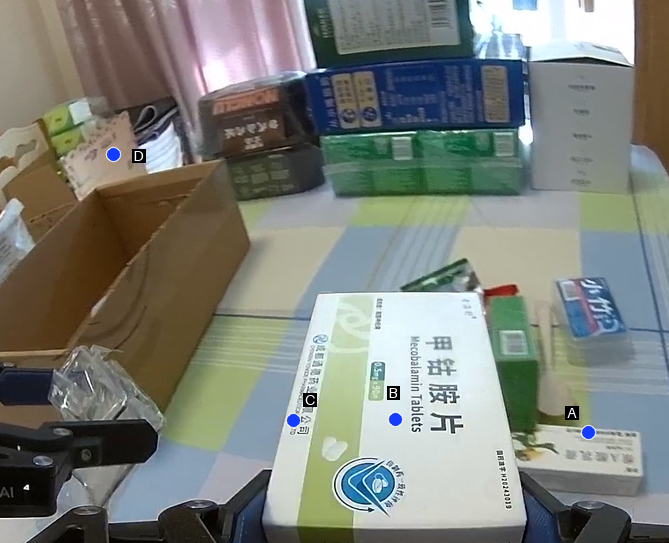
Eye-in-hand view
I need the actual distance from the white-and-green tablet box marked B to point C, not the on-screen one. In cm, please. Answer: Approx. 2.7 cm
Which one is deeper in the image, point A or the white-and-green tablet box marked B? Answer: Point A
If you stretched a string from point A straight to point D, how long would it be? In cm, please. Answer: Approx. 147.1 cm
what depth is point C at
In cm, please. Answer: Approx. 13.2 cm
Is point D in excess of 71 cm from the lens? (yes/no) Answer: Yes
